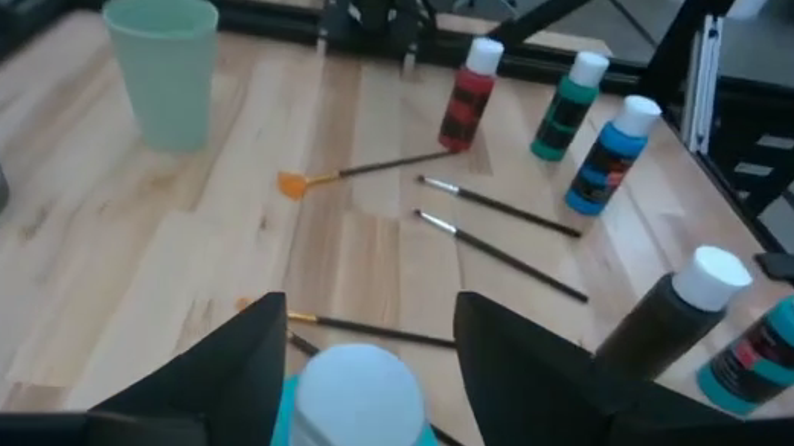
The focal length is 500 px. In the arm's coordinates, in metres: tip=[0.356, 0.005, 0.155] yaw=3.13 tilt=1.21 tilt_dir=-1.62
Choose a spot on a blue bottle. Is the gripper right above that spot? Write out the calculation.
Blue bottle: pixel (768, 358)
Spot straight below the gripper: (374, 331)
Offset right in the picture: about 0.243 m
Offset up in the picture: about 0.087 m (measured in the arm's xy plane; from this camera angle, the point appears below the landing spot)
Picture right, in the arm's axes = (cos(yaw), sin(yaw)) = (cos(3.13), sin(3.13)) = (-1.000, 0.012)
Picture up, in the arm's axes = (-sin(yaw), cos(yaw)) = (-0.012, -1.000)
Move = offset right * picture right + offset up * picture up = 0.243 * (-1.000, 0.012) + 0.087 * (-0.012, -1.000) = (-0.244, -0.084) m
New position = tip + move = (0.356, 0.005) + (-0.244, -0.084) = (0.112, -0.079) m
Distance to move = sqrt((-0.244)^2 + (-0.084)^2) = 0.258 m
Lined up (within 0.02 m)? 0.258 >= 0.02, so no
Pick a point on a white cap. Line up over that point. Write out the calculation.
White cap: pixel (715, 276)
Spot straight below the gripper: (374, 331)
Offset right in the picture: about 0.185 m
Offset up in the picture: about 0.095 m
Picture right, in the arm's axes = (cos(yaw), sin(yaw)) = (cos(3.13), sin(3.13)) = (-1.000, 0.012)
Picture up, in the arm's axes = (-sin(yaw), cos(yaw)) = (-0.012, -1.000)
Move = offset right * picture right + offset up * picture up = 0.185 * (-1.000, 0.012) + 0.095 * (-0.012, -1.000) = (-0.186, -0.093) m
New position = tip + move = (0.356, 0.005) + (-0.186, -0.093) = (0.170, -0.088) m
Distance to move = sqrt((-0.186)^2 + (-0.093)^2) = 0.208 m
Lined up before moving (within 0.02 m)? 0.208 >= 0.02, so no
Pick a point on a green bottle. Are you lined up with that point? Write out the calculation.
Green bottle: pixel (576, 93)
Spot straight below the gripper: (374, 331)
Offset right in the picture: about 0.215 m
Offset up in the picture: about 0.338 m
Picture right, in the arm's axes = (cos(yaw), sin(yaw)) = (cos(3.13), sin(3.13)) = (-1.000, 0.012)
Picture up, in the arm's axes = (-sin(yaw), cos(yaw)) = (-0.012, -1.000)
Move = offset right * picture right + offset up * picture up = 0.215 * (-1.000, 0.012) + 0.338 * (-0.012, -1.000) = (-0.219, -0.335) m
New position = tip + move = (0.356, 0.005) + (-0.219, -0.335) = (0.137, -0.330) m
Distance to move = sqrt((-0.219)^2 + (-0.335)^2) = 0.400 m
Lined up (within 0.02 m)? 0.400 >= 0.02, so no
